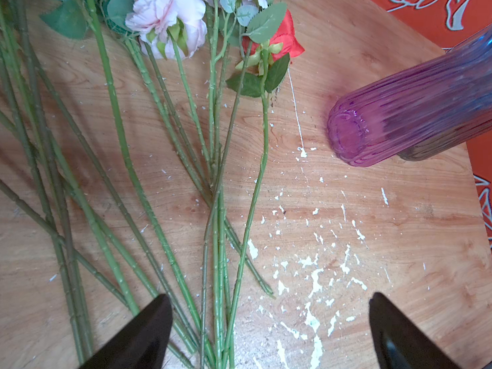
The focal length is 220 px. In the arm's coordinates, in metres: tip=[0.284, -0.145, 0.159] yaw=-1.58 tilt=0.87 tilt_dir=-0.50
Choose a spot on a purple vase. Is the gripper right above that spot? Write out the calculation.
Purple vase: at (418, 112)
Going straight down, the gripper lands at: (193, 270)
Offset right in the image ≈ 0.212 m
Offset up in the image ≈ 0.160 m
Image right, in the arm's axes = (cos(yaw), sin(yaw)) = (cos(-1.58), sin(-1.58)) = (-0.009, -1.000)
Image up, in the arm's axes = (-sin(yaw), cos(yaw)) = (1.000, -0.009)
Move = offset right · image right + offset up · image up = 0.212 · (-0.009, -1.000) + 0.160 · (1.000, -0.009) = (0.158, -0.213) m
Goal = tip + move = (0.284, -0.145) + (0.158, -0.213) = (0.442, -0.358) m
Length of the move = √(0.158² + (-0.213)²) = 0.265 m
Lined up (within 0.02 m)? 0.265 ≥ 0.02, so no
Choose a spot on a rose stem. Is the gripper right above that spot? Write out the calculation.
Rose stem: at (264, 52)
Going straight down, the gripper lands at: (193, 270)
Offset right in the image ≈ 0.055 m
Offset up in the image ≈ 0.234 m
Image right, in the arm's axes = (cos(yaw), sin(yaw)) = (cos(-1.58), sin(-1.58)) = (-0.009, -1.000)
Image up, in the arm's axes = (-sin(yaw), cos(yaw)) = (1.000, -0.009)
Move = offset right · image right + offset up · image up = 0.055 · (-0.009, -1.000) + 0.234 · (1.000, -0.009) = (0.234, -0.057) m
Goal = tip + move = (0.284, -0.145) + (0.234, -0.057) = (0.518, -0.202) m
Length of the move = √(0.234² + (-0.057)²) = 0.241 m
Lined up (within 0.02 m)? 0.241 ≥ 0.02, so no
